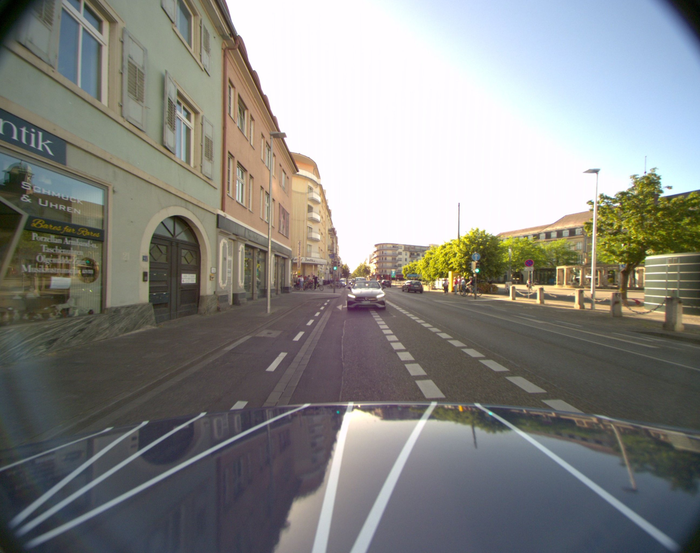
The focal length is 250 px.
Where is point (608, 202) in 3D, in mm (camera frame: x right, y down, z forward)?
(15768, -4735, 15106)

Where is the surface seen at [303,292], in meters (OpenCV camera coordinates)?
(-4.56, 1.29, 23.24)

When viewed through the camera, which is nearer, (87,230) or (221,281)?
(87,230)

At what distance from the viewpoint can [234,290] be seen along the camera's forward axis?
1132cm

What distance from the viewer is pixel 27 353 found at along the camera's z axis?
394cm

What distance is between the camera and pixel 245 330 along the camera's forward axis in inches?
285

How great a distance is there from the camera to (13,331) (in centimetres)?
414

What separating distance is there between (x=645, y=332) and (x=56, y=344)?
15548 millimetres

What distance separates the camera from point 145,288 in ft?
21.1

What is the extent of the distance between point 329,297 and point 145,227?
1317 cm

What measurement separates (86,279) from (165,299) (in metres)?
2.40

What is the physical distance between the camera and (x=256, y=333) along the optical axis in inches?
274

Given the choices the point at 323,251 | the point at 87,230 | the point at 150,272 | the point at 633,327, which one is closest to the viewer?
the point at 87,230

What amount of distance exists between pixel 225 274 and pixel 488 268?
83.4 ft

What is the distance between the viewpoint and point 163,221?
269 inches

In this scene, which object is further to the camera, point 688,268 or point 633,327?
point 688,268

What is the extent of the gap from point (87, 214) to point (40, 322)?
2274 millimetres

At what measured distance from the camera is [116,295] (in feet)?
18.2

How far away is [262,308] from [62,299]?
6.55 meters

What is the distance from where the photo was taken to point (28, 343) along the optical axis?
3.98 m

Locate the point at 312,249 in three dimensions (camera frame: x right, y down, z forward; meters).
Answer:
(-6.53, -5.02, 40.81)

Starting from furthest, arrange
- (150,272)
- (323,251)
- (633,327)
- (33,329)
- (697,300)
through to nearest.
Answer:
(323,251)
(697,300)
(633,327)
(150,272)
(33,329)

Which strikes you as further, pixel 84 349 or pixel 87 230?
pixel 87 230
